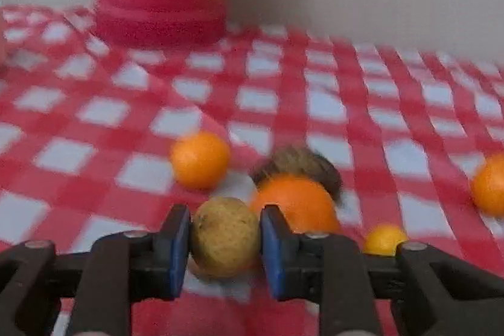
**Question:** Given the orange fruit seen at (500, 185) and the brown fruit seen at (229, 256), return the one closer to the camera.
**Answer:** Of the orange fruit seen at (500, 185) and the brown fruit seen at (229, 256), the lower depth value goes to the brown fruit.

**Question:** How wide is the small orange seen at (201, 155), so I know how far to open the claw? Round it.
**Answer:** The span of the small orange seen at (201, 155) from edge to edge is 0.03 metres.

